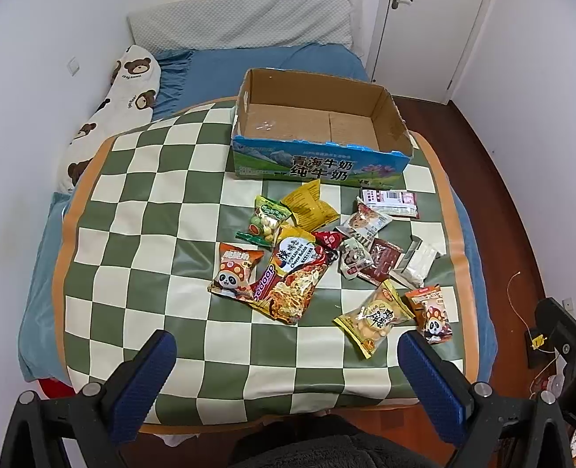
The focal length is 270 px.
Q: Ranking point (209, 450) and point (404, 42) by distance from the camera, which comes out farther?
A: point (404, 42)
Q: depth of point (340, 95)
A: 59.6 centimeters
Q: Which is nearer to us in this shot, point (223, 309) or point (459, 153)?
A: point (223, 309)
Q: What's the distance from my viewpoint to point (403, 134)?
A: 50.5 centimeters
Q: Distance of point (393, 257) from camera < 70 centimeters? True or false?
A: true
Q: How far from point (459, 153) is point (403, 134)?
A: 164.3 centimeters
